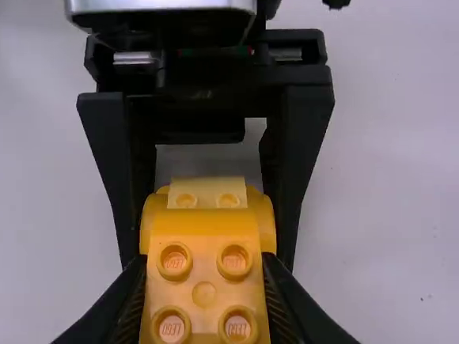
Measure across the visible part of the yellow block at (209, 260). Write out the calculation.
Real size: about 3.3 cm
Edge pixels: (148, 260), (261, 260)
Size in pixels = 261 - 148 = 113 px
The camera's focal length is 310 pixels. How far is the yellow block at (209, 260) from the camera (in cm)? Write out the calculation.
Distance from the camera = focal length * real size / size in pixels = 310 * 3.3 / 113 = 9.1 cm
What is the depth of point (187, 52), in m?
0.123
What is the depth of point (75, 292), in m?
0.141
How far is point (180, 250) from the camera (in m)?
0.090
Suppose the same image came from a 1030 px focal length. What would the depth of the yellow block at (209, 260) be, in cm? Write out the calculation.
Distance from the camera = focal length * real size / size in pixels = 1030 * 3.3 / 113 = 30.1 cm
